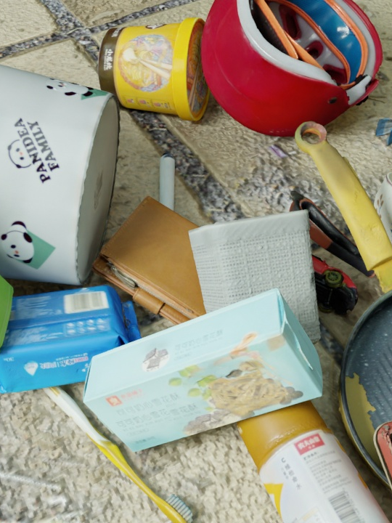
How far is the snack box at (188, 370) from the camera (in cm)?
51.9
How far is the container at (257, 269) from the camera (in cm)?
58.4
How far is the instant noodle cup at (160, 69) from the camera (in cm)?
80.9
